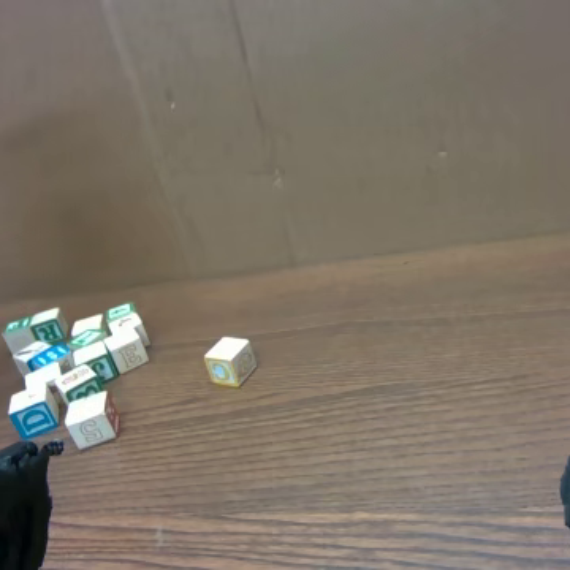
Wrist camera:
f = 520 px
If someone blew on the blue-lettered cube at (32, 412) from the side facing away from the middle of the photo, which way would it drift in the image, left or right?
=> right
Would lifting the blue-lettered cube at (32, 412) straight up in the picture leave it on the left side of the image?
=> yes
